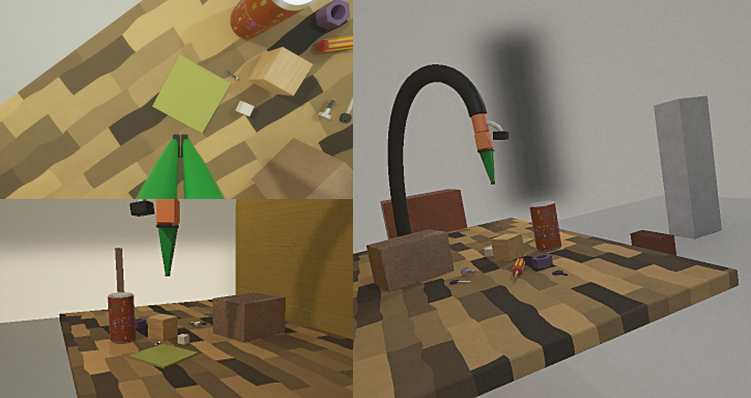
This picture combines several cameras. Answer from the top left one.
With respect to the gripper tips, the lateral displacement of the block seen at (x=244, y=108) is 11.7cm to the right.
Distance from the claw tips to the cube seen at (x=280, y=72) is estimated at 21.0cm.
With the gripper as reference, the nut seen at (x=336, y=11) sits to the right.
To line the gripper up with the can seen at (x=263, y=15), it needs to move 10.5cm to the right.
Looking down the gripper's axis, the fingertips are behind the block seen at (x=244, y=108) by 16.2cm.
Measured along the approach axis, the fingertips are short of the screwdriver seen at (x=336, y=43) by 17.1cm.
